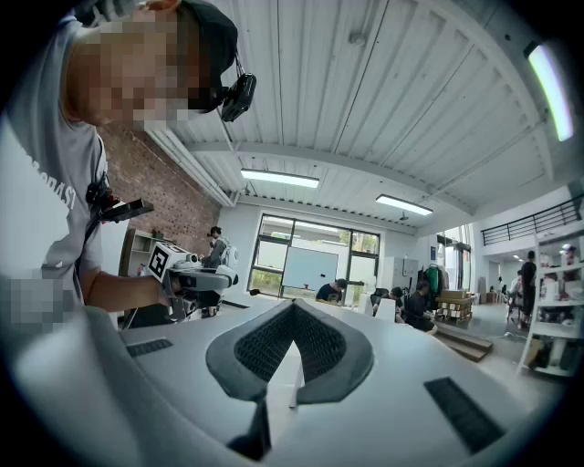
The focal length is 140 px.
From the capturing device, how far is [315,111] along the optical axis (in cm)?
120.9

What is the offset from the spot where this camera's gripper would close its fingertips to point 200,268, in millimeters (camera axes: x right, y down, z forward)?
(-205, 30, 172)

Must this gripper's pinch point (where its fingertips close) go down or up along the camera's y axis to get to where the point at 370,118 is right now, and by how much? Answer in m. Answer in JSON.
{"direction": "up", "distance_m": 1.280}

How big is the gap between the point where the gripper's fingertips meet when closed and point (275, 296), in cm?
370.4

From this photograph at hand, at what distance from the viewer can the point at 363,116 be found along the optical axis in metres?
1.11

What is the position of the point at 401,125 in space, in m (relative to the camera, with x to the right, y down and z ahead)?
(1.185, -1.176, 1.046)

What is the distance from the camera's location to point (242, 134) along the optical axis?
5.375 feet

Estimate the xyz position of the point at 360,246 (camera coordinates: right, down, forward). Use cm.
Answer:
(197.8, 40.6, 376.3)

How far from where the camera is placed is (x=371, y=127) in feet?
3.97

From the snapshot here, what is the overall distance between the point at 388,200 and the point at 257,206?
120.35 inches

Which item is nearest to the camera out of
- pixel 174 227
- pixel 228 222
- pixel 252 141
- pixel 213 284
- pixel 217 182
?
pixel 213 284

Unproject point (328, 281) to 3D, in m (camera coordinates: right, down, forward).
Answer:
(0.826, 1.109, 2.997)

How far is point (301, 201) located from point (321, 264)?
1.65 metres

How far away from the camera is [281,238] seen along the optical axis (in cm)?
378.3

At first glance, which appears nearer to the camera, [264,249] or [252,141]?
[252,141]

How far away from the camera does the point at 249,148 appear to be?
174.8 cm

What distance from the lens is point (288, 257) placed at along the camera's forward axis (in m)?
3.06

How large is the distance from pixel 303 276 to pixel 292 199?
191.1 cm

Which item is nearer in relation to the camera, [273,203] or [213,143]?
[213,143]

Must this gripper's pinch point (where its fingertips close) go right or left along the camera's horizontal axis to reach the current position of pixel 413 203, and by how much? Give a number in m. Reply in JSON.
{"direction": "right", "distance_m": 2.038}

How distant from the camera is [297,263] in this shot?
3.05 meters

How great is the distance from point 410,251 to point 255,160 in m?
4.80

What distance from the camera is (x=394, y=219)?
11.013ft

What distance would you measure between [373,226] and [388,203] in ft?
5.98

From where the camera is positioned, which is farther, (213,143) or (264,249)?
(264,249)

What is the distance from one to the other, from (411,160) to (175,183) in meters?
3.72

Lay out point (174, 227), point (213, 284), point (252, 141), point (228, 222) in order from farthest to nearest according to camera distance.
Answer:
point (228, 222) → point (174, 227) → point (252, 141) → point (213, 284)
